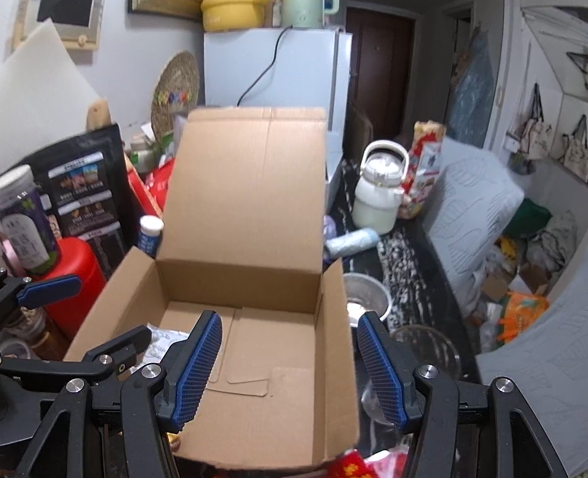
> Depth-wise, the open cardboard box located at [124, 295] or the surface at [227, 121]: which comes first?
The open cardboard box located at [124, 295].
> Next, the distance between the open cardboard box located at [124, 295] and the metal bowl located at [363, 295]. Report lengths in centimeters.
33.3 centimeters.
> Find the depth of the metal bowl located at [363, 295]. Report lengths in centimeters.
40.6 centimeters.
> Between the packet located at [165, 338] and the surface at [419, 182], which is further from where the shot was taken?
The surface at [419, 182].
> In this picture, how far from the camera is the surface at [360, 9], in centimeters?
256.4 centimeters.
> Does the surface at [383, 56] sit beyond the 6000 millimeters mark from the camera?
No.
